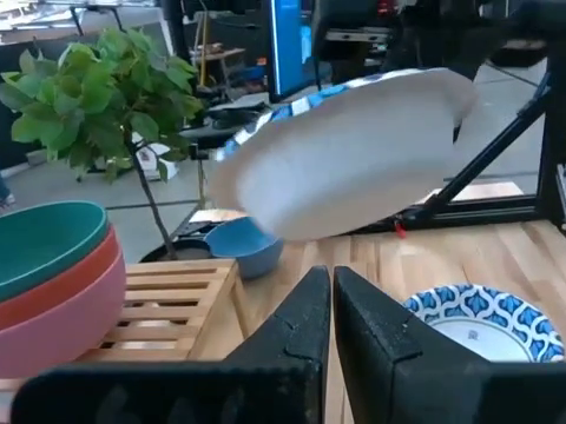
depth from camera for the spot at pixel (x=381, y=353)
Tell me briefly. Answer: Somewhere near 6.2cm.
depth from camera for the spot at pixel (x=456, y=206)
Tell me briefly. Answer: Somewhere near 75.5cm.
depth from camera for the spot at pixel (x=215, y=93)
Tell me briefly. Answer: Somewhere near 138.8cm.
depth from camera for the spot at pixel (x=22, y=169)
Tell me briefly. Answer: Somewhere near 541.3cm.
depth from camera for the spot at pixel (x=173, y=209)
Tell me briefly. Answer: Somewhere near 336.7cm.
depth from camera for the spot at pixel (x=159, y=103)
Tell me briefly. Answer: Somewhere near 48.1cm.
The spot at pixel (x=2, y=88) — depth? Tell me briefly. Answer: 41.2cm.
